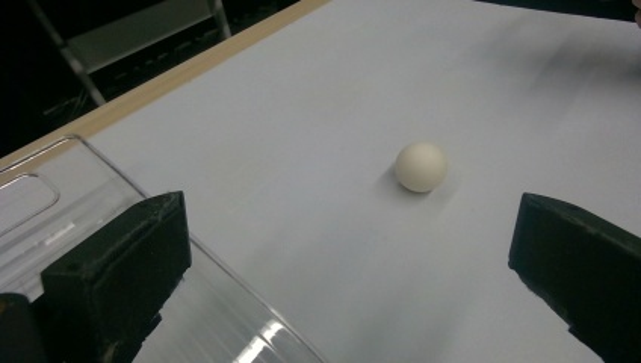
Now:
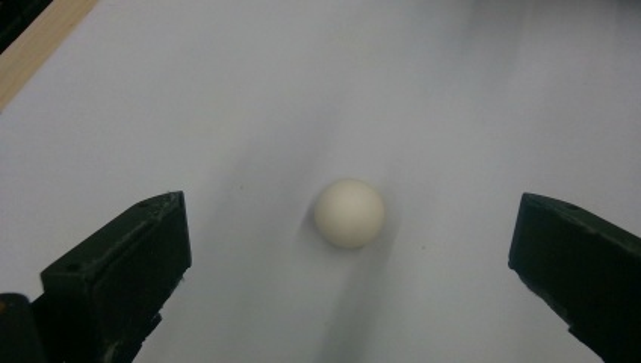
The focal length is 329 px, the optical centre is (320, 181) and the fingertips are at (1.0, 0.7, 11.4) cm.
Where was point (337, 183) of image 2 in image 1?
[414, 144]
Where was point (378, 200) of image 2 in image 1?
[442, 156]
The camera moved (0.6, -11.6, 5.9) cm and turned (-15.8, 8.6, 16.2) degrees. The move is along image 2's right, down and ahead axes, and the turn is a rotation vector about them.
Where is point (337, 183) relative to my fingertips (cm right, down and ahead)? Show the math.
Match in image 1: (414, 144)
Lens distortion: small
Without the rotation = (414, 144) rotated by (15.8, -8.6, -16.2) degrees = (340, 30)
Disparity in y = 30 - 183 = -153 px
Pixels from centre = 30 - 181 = -151 px
Depth = (focal length * move down - pixels from centre * move ahead) / disparity = (329 * (-11.6) - (-151) * 5.9) / (-153) = (-3816.4 - (-890.9)) / (-153) = -2925.5 / (-153) = 19.1 cm
Right of the camera = (x - centre x) * depth / focal length = (337 - 320) * 19.1 / 329 = 1.0 cm
Down from the camera = (y - centre y) * depth / focal length = (183 - 181) * 19.1 / 329 = 0.1 cm
From the fingertips = (right, down, depth) - fingertips = (1.0, 0.1, 19.1) - (1.0, 0.7, 11.4) = (0.0, -0.6, 7.7) cm
Between the fingers? no
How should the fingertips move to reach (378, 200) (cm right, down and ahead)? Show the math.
Match in image 1: (442, 156)
Lens distortion: small
Without the rotation = (442, 156) rotated by (15.8, -8.6, -16.2) degrees = (370, 36)
Disparity in y = 36 - 200 = -164 px
Pixels from centre = 36 - 181 = -145 px
Depth = (focal length * move down - pixels from centre * move ahead) / disparity = (329 * (-11.6) - (-145) * 5.9) / (-164) = (-3816.4 - (-855.5)) / (-164) = -2960.9 / (-164) = 18.1 cm
Right of the camera = (x - centre x) * depth / focal length = (378 - 320) * 18.1 / 329 = 3.2 cm
Down from the camera = (y - centre y) * depth / focal length = (200 - 181) * 18.1 / 329 = 1.0 cm
From the fingertips = (right, down, depth) - fingertips = (3.2, 1.0, 18.1) - (1.0, 0.7, 11.4) = (2.2, 0.3, 6.7) cm
Between the fingers? no
